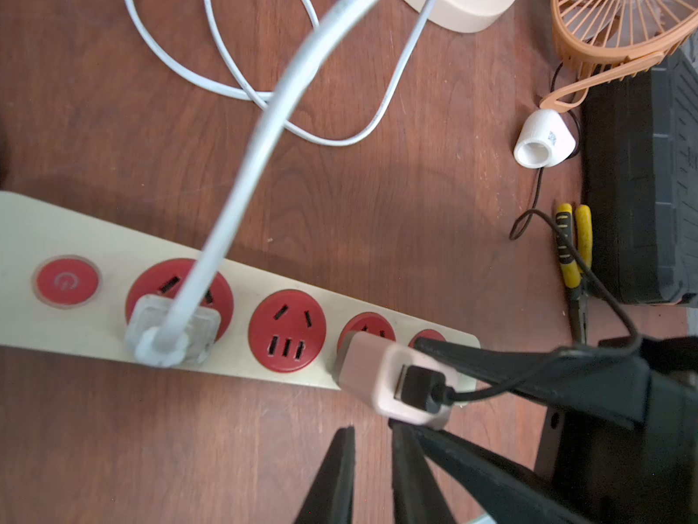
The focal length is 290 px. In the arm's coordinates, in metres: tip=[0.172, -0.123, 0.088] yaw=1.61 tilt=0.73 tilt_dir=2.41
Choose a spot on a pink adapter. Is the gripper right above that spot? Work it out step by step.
Pink adapter: at (372, 376)
Spot straight below the gripper: (318, 385)
Offset right in the picture: about 0.008 m
Offset up in the picture: about 0.012 m
Picture right, in the arm's axes = (cos(yaw), sin(yaw)) = (cos(1.61), sin(1.61)) = (-0.039, 0.999)
Picture up, in the arm's axes = (-sin(yaw), cos(yaw)) = (-0.999, -0.039)
Move = offset right * picture right + offset up * picture up = 0.008 * (-0.039, 0.999) + 0.012 * (-0.999, -0.039) = (-0.012, 0.008) m
Goal = tip + move = (0.172, -0.123) + (-0.012, 0.008) = (0.160, -0.115) m
Length of the move = sqrt((-0.012)^2 + 0.008^2) = 0.014 m
Lined up (within 0.02 m)? 0.014 < 0.02, so yes
